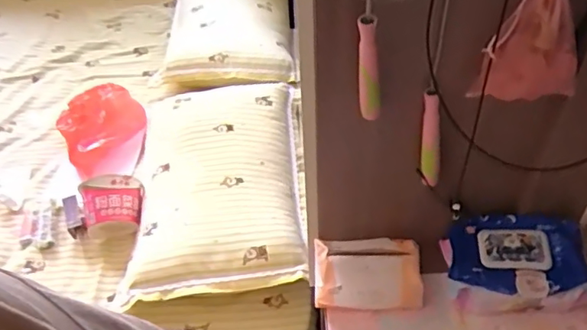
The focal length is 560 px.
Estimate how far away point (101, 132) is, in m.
1.508
